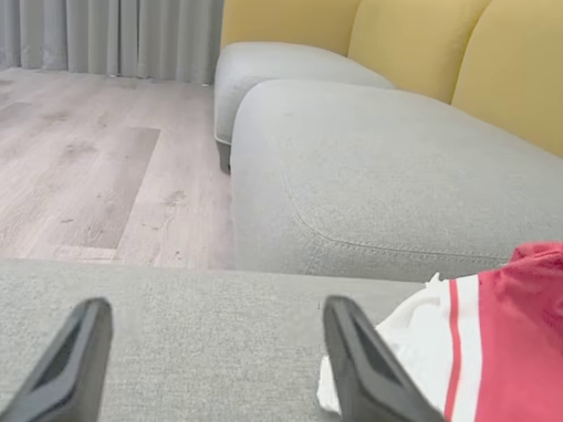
am i right that the spot at x=481, y=80 is further from camera than the spot at x=485, y=242
Return a boolean.
true
Tell me if the spot at x=159, y=159 is beyond 760 mm from the camera. Return a boolean.
true
Along the optical axis, what's the offset from the spot at x=465, y=313 to the spot at x=51, y=266?
107 mm
does the spot at x=25, y=412 exceed 30 mm in distance from the camera
Return a boolean.
true
distance camera the spot at x=117, y=55
3460 mm
